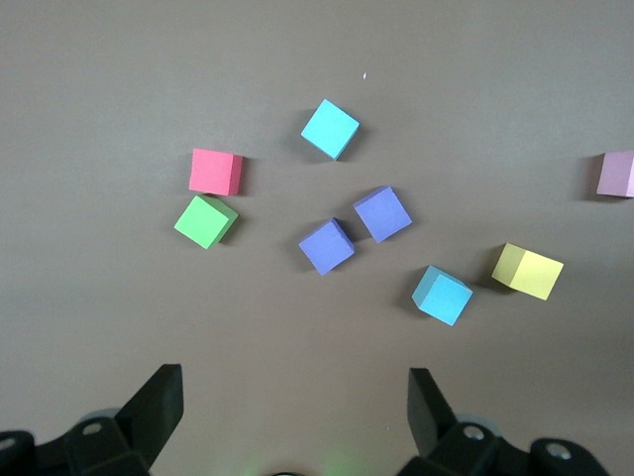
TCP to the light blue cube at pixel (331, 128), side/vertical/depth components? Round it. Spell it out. Right: three centimetres, then up: nineteen centimetres, then forward: thirty-nine centimetres.
